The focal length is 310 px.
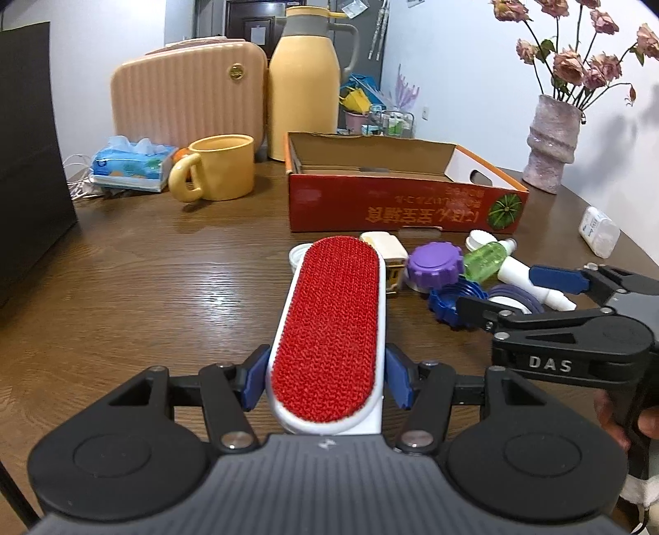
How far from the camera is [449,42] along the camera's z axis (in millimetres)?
1299

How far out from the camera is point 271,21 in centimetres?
332.5

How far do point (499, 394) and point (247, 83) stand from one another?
0.56 m

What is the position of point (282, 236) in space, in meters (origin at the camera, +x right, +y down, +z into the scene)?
(-0.051, -0.043, 0.344)

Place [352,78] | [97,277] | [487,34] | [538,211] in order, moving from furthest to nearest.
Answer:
[352,78] > [487,34] > [538,211] > [97,277]

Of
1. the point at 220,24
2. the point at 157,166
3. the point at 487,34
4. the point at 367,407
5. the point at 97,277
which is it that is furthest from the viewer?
the point at 220,24

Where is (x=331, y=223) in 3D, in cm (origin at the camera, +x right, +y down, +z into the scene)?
(0.4, -5.8, 34.7)

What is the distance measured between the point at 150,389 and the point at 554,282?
0.845 ft

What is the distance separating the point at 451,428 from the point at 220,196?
39.2 centimetres

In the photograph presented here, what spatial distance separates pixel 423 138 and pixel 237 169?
1.78 meters

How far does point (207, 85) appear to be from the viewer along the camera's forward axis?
0.44 metres

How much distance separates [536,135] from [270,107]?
0.62 metres

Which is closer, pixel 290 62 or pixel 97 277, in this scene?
pixel 97 277

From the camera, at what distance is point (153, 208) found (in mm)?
391

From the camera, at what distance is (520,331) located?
0.13m

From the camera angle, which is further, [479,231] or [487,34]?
[487,34]

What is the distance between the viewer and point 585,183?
2.108 feet

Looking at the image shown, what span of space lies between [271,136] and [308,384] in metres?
0.53

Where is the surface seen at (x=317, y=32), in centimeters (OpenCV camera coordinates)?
(-1.9, -43.7, 42.9)

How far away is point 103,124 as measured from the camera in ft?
6.77

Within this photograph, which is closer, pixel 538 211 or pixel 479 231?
pixel 479 231

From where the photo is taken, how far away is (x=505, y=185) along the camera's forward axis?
401 millimetres

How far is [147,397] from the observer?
0.265ft
